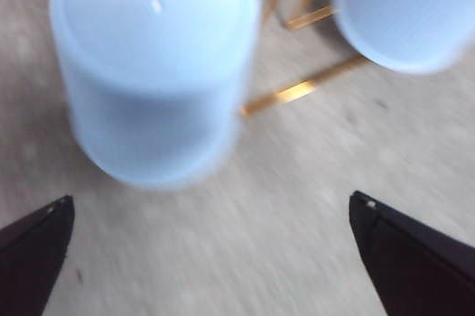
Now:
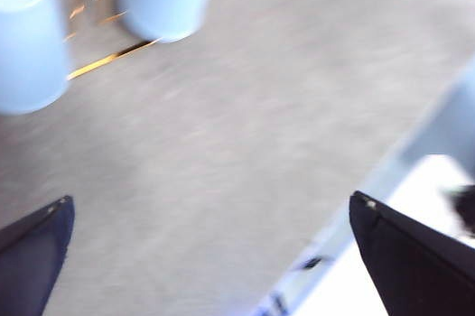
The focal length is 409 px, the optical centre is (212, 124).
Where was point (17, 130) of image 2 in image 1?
[158, 197]
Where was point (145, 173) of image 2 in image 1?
[341, 296]
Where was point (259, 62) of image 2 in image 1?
out of view
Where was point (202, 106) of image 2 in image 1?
[446, 182]
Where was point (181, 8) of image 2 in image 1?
[472, 25]
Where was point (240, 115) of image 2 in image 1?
out of view
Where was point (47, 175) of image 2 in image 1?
[192, 279]
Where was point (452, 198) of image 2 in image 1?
out of view
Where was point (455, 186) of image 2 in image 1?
out of view
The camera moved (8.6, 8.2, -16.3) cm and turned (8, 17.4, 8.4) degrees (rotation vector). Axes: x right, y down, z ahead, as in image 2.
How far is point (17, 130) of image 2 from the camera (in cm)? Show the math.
Same point in image 1: (158, 197)
Lens distortion: small
Without the rotation = (158, 197) rotated by (-8, -17.4, -8.4) degrees = (35, 286)
Disparity in y = 286 − 130 = 156 px
Pixels from centre = 286 − 124 = 162 px
Depth = (focal length × move down − pixels from centre × move ahead) ÷ disparity = (409 × 8.2 − 162 × (-16.3)) ÷ 156 = (3353.8 − (-2640.6)) ÷ 156 = 5994.4 ÷ 156 = 38.4 cm
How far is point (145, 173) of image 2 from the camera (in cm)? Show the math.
Same point in image 1: (341, 296)
Lens distortion: small
Without the rotation = (341, 296) rotated by (-8, -17.4, -8.4) degrees = (245, 343)
Disparity in y = 343 − 173 = 170 px
Pixels from centre = 343 − 124 = 219 px
Depth = (focal length × move down − pixels from centre × move ahead) ÷ disparity = (409 × 8.2 − 219 × (-16.3)) ÷ 170 = (3353.8 − (-3569.7)) ÷ 170 = 6923.5 ÷ 170 = 40.7 cm
